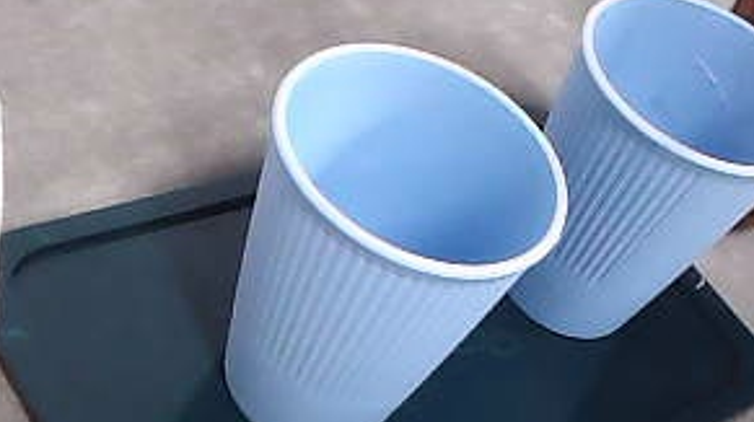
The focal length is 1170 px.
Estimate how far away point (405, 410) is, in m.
0.397
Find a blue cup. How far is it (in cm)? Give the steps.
Position in the image: (408, 192)
Edge pixels: (226, 364), (490, 86)
Span in the image = sqrt((490 - 226)**2 + (364 - 86)**2) = 383 px
Physical span ~ 11.7 cm
Distance = focal length * physical span / span in the image = 1170 * 11.7 / 383 = 35.7 cm
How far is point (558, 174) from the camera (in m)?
0.324
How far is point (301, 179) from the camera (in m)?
0.287
